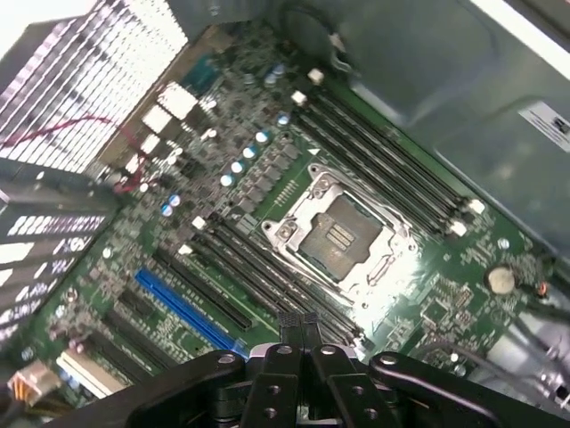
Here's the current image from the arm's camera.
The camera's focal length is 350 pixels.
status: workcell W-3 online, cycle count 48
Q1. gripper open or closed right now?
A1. looks closed

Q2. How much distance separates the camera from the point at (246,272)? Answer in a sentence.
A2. In this image, the depth of the point at (246,272) is roughly 10.5 in.

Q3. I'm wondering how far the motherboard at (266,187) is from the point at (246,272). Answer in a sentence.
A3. From the point at (246,272) to the motherboard at (266,187) it is 2.6 in.

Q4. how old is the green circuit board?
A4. can't tell from the photo

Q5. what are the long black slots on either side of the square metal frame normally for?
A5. They normally hold memory (RAM) modules.

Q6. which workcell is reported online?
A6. The workcell reported online is W-3.

